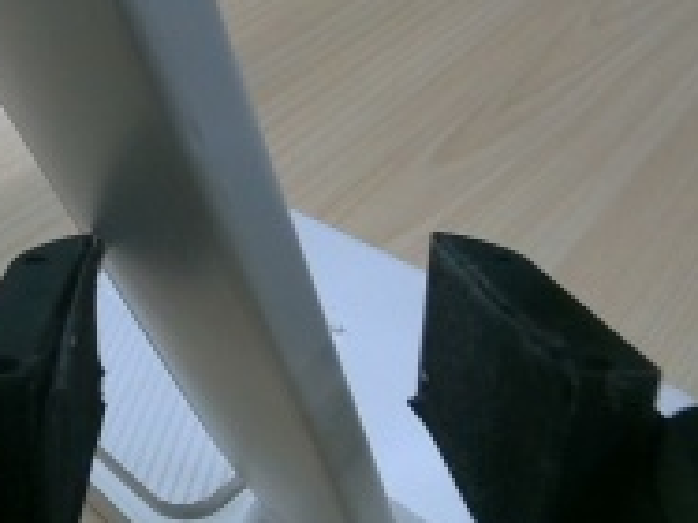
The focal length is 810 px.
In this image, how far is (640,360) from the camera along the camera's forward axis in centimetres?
7.9

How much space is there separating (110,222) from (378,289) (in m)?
0.158

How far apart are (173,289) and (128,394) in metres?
0.124

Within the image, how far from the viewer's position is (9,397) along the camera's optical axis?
0.069 metres

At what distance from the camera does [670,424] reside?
0.076 m

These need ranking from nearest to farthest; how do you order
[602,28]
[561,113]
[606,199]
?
[606,199], [561,113], [602,28]

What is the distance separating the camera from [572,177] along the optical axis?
326 millimetres

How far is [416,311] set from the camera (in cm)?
24.9

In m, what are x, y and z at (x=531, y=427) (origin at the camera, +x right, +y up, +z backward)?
(0.017, -0.016, -0.084)

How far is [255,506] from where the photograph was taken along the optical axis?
7.15 inches

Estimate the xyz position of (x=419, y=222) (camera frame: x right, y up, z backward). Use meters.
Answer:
(0.025, 0.015, -0.308)

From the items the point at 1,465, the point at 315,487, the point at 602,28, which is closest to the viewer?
the point at 1,465

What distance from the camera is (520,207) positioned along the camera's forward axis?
0.313m

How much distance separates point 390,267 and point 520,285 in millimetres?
172

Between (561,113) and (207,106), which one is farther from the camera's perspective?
(561,113)

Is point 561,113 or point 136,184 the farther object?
point 561,113

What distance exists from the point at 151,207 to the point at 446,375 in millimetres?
43

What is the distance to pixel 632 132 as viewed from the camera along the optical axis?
349mm

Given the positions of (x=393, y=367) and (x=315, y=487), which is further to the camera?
(x=393, y=367)

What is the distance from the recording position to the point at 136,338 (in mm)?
232

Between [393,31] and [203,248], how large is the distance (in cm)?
36.2

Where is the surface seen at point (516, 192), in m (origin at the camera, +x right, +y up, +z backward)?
(0.061, 0.026, -0.319)
